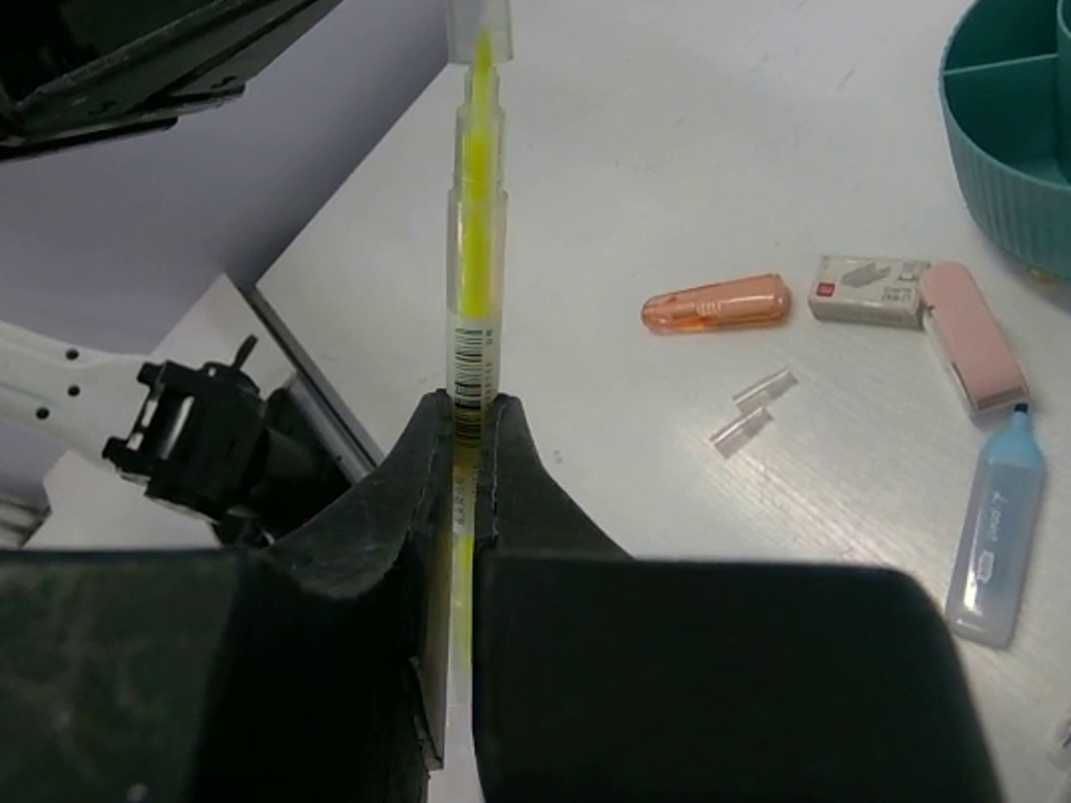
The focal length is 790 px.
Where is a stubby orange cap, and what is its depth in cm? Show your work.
Pixel: (715, 309)
Opposite edges: (640, 311), (790, 298)
Span in pixels = √((790 − 640)² + (311 − 298)²) = 151 px
Physical span ≈ 8.7 cm
Distance = focal length × physical span / span in pixels = 790 × 8.7 / 151 = 45.5 cm
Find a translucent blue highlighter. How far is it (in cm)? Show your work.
Pixel: (995, 523)
Opposite edges: (974, 641), (1028, 405)
Span in pixels = √((1028 − 974)² + (641 − 405)²) = 242 px
Physical span ≈ 10.4 cm
Distance = focal length × physical span / span in pixels = 790 × 10.4 / 242 = 34.0 cm
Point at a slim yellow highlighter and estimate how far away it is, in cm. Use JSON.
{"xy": [475, 183], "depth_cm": 12.4}
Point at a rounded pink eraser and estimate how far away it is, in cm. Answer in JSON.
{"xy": [973, 359], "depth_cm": 33.9}
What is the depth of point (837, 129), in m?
0.473
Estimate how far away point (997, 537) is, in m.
0.318
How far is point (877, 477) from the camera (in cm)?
36.7
